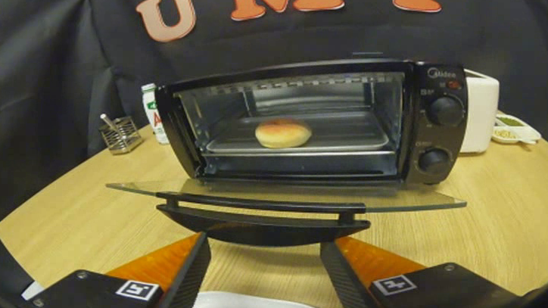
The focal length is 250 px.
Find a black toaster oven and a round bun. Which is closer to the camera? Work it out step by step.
Black toaster oven: pixel (402, 135), depth: about 23.9 cm
Round bun: pixel (281, 132), depth: about 31.1 cm
Depths: 23.9 < 31.1
Closer: black toaster oven
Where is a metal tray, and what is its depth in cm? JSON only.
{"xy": [348, 131], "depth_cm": 32.9}
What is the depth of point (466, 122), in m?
0.195
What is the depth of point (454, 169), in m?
0.291
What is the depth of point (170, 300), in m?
0.076
